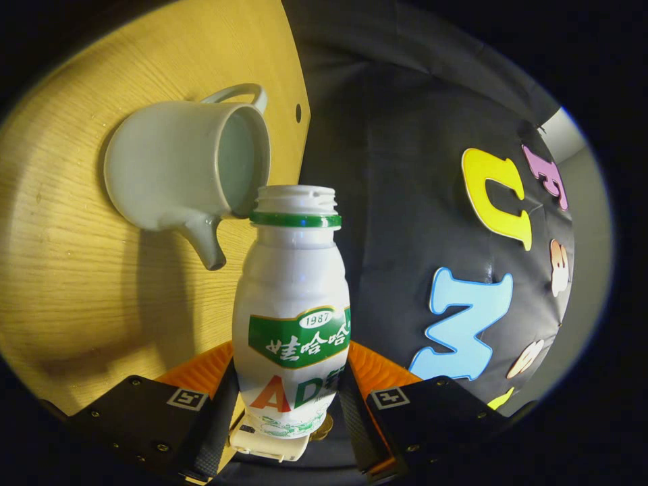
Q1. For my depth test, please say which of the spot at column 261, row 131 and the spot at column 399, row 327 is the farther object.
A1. The spot at column 399, row 327

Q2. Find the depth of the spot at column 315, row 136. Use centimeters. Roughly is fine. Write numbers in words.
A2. Fifty-two centimetres

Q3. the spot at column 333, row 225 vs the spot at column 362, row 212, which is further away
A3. The spot at column 362, row 212

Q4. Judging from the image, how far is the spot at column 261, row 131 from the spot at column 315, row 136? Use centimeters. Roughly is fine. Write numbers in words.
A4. Forty-nine centimetres

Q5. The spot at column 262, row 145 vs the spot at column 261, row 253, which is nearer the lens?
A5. The spot at column 261, row 253

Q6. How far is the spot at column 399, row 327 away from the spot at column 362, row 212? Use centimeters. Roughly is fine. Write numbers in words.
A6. Twenty-nine centimetres

